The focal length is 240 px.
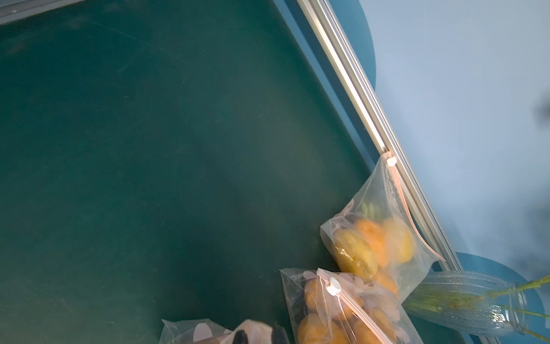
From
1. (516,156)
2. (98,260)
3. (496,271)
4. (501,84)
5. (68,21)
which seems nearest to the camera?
(98,260)

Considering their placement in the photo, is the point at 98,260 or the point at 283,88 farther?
the point at 283,88

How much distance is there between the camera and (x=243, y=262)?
31.2 cm

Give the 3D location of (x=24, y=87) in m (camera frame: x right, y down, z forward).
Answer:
(-0.231, -0.073, 0.212)

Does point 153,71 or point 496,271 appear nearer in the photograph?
point 153,71

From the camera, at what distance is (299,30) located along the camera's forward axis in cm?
45.7

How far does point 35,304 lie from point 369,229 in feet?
1.367

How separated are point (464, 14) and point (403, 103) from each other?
0.446 feet

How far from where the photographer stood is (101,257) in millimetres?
220

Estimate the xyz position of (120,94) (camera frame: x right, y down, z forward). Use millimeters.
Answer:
(-171, -79, 261)

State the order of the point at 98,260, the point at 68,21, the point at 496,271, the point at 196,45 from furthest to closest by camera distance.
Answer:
the point at 496,271 → the point at 196,45 → the point at 68,21 → the point at 98,260

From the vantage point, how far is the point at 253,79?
1.257 feet

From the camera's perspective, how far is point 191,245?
27.5 cm

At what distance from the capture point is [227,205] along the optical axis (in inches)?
12.37

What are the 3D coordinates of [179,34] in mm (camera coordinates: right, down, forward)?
(-126, -166, 320)

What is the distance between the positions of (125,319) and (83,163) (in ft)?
0.494

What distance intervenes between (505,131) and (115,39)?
0.567m

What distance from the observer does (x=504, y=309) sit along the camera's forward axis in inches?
14.99

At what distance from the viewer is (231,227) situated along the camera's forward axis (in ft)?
1.025

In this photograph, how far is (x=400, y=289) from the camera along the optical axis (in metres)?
0.412

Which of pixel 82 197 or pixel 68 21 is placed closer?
pixel 82 197

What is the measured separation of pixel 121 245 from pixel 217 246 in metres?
0.107

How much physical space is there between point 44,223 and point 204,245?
154 millimetres
